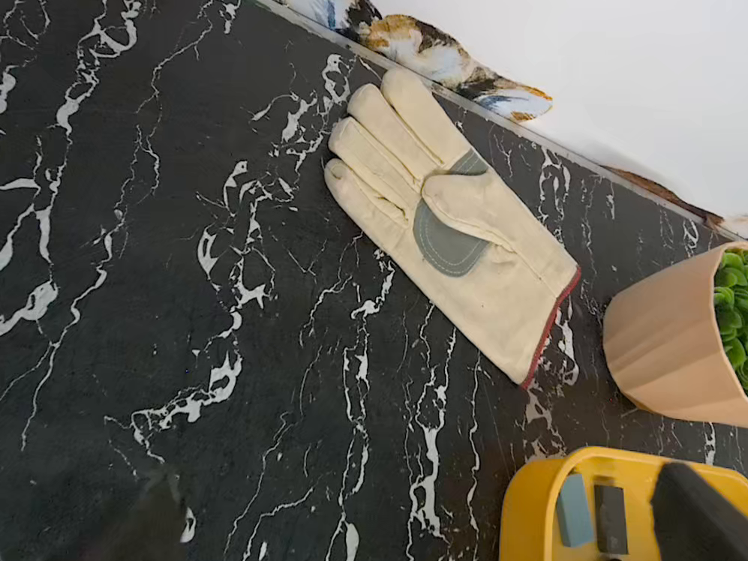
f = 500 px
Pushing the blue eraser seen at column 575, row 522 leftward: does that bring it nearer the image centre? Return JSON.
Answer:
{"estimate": "yes"}
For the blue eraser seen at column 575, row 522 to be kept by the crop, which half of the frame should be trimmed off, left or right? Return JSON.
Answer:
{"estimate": "left"}
